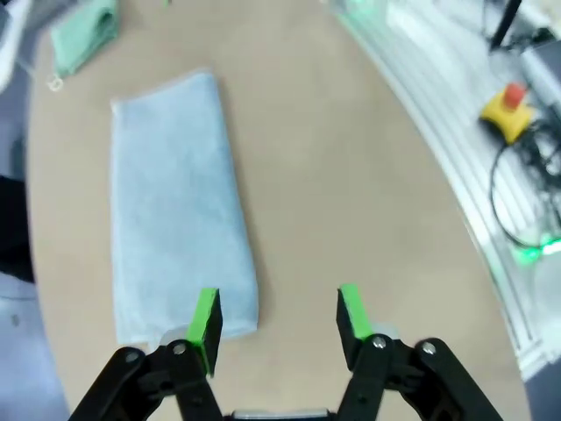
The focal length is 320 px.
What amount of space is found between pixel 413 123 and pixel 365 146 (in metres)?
0.074

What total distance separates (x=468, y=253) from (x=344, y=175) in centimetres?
17.6

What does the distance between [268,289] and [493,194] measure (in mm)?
421

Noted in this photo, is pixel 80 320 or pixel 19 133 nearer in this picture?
pixel 80 320

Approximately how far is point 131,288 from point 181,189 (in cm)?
14.3

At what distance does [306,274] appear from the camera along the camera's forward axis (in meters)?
0.346

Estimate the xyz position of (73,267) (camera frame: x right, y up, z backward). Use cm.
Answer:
(-29.7, -7.4, -39.2)

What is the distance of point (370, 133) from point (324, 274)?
18.1 cm

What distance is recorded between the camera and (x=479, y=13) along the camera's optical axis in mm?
563

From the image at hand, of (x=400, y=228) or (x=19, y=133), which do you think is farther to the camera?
(x=19, y=133)

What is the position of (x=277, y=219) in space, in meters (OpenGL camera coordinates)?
(-0.001, -0.003, -0.366)

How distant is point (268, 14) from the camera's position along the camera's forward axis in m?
0.449

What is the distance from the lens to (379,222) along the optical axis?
1.141 feet

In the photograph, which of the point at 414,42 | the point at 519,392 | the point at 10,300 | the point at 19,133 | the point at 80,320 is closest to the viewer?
the point at 519,392

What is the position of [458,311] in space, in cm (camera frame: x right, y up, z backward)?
(20.3, -10.7, -30.8)

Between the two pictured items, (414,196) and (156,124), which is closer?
(414,196)

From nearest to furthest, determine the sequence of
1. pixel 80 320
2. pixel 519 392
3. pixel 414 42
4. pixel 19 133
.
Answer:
pixel 519 392
pixel 80 320
pixel 414 42
pixel 19 133

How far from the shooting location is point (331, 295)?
33.6 centimetres

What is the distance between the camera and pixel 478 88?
51.8 cm

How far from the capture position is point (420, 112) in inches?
20.58

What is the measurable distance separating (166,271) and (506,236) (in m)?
0.532

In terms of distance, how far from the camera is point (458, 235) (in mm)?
330

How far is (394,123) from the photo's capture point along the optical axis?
0.374m
